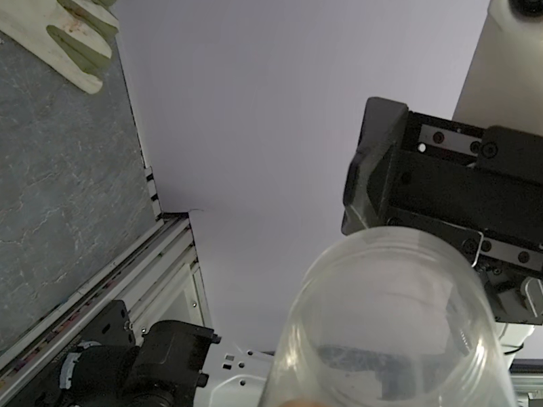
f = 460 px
- Euclidean distance the surface at (313,77) to the surface at (150,393): 0.435 metres
- straight-line distance the surface at (276,175) to the surface at (167,34): 0.229 metres
- which farther the surface at (167,34) or the surface at (76,197): the surface at (167,34)
